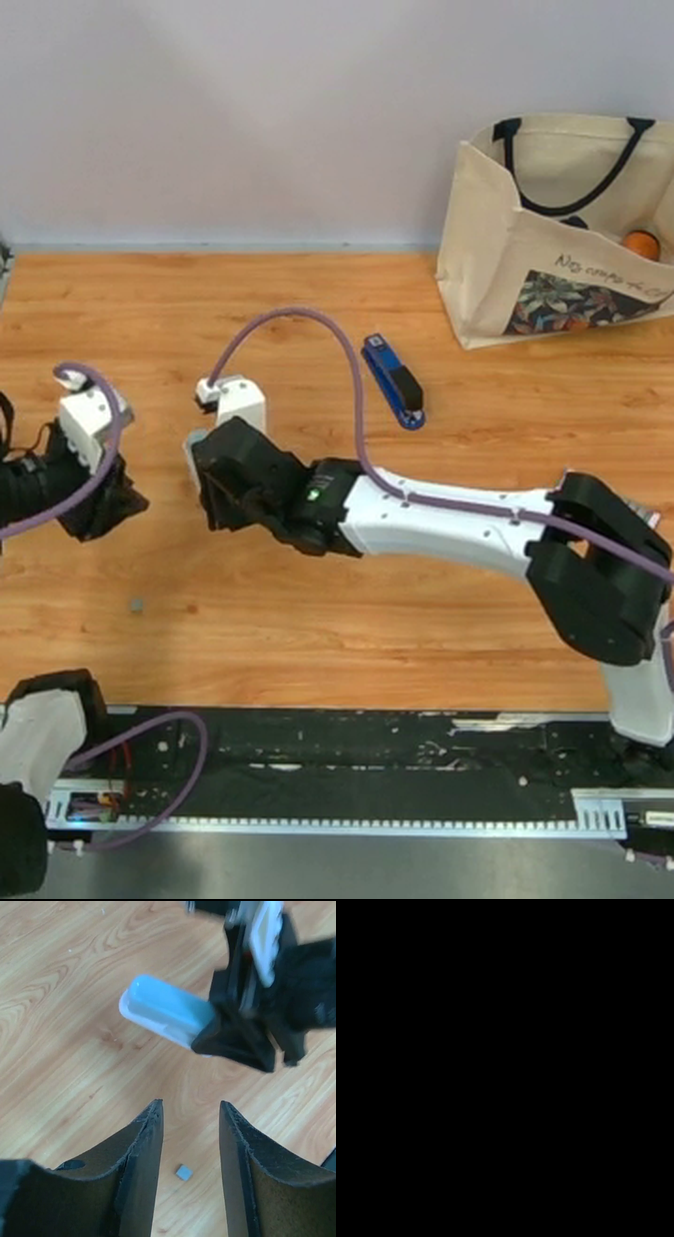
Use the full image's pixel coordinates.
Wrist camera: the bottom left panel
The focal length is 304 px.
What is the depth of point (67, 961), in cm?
35.2
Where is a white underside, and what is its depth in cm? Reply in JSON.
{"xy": [160, 1013], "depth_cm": 25.0}
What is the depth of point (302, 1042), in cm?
20.7
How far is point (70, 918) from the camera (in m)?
0.36
